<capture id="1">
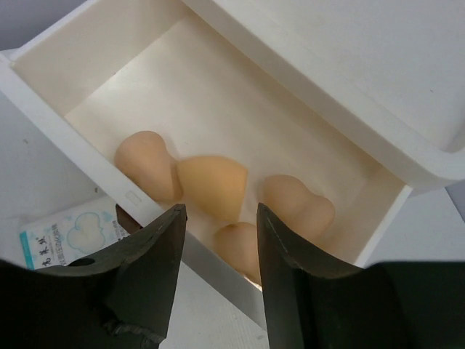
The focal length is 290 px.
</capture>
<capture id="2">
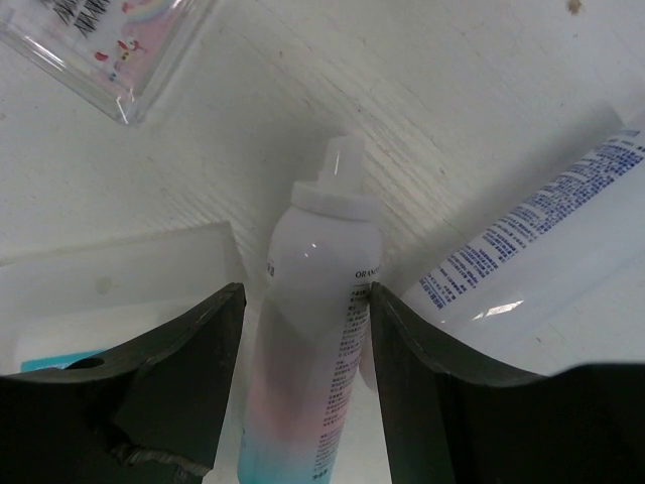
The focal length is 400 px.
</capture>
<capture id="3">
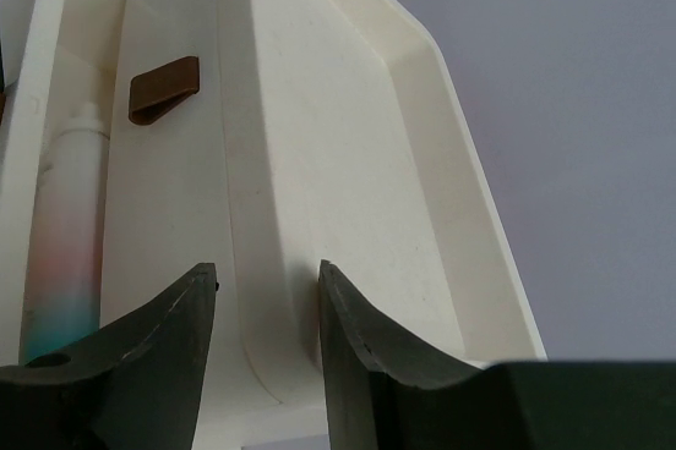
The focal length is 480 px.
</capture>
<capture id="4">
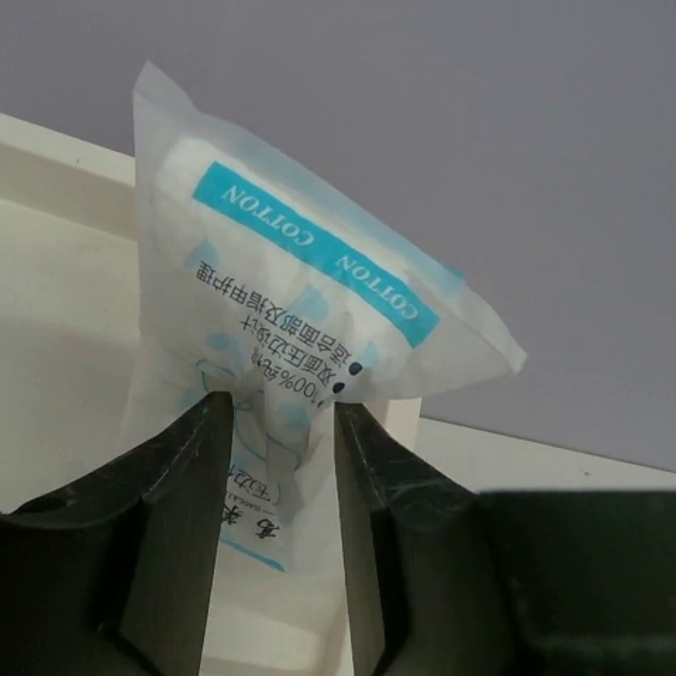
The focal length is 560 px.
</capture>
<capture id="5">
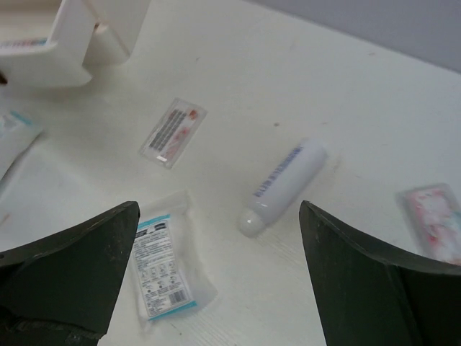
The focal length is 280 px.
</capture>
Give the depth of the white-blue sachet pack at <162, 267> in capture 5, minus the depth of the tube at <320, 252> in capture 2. 22.2 centimeters
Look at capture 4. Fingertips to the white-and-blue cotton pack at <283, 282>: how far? Approximately 3.9 centimeters
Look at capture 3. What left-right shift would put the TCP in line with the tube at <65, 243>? 8.7 centimeters to the left
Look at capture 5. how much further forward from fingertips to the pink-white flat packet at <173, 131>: Approximately 28.7 centimeters
